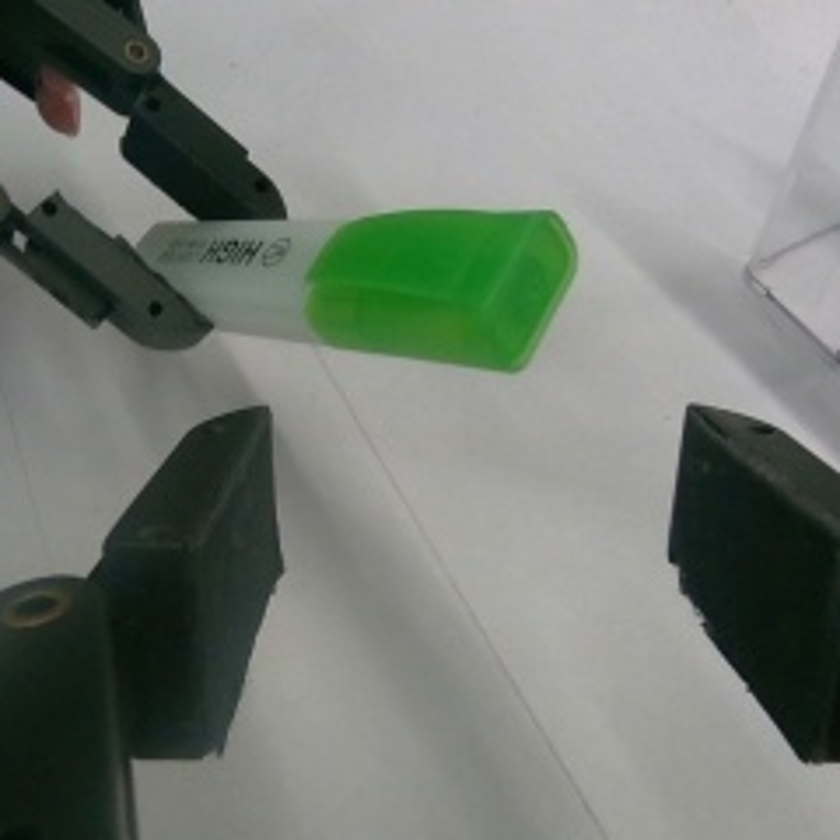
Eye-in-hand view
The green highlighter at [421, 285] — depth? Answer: 113 mm, roughly.
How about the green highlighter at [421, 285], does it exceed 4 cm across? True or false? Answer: False.
